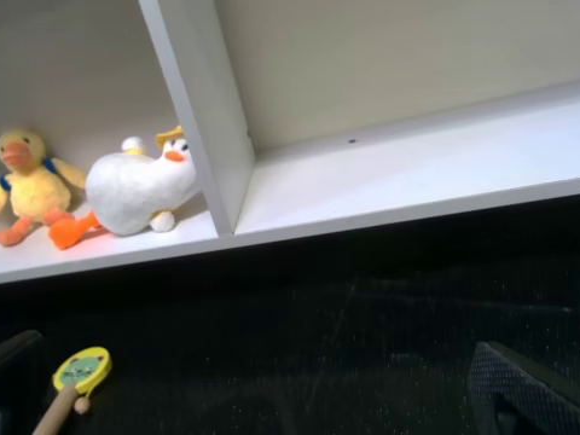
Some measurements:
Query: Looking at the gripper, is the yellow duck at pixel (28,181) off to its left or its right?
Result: left
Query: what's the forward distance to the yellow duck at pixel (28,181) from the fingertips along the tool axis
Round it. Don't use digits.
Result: thirty-four centimetres
